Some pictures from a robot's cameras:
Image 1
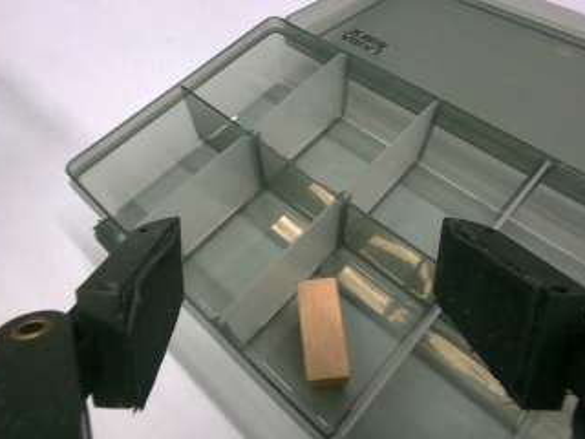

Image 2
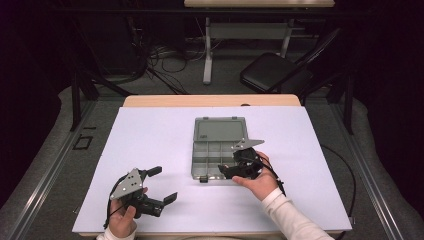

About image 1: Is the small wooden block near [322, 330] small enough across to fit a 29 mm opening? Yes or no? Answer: Yes
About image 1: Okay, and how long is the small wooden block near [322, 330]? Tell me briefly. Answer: I'd say 37 mm.
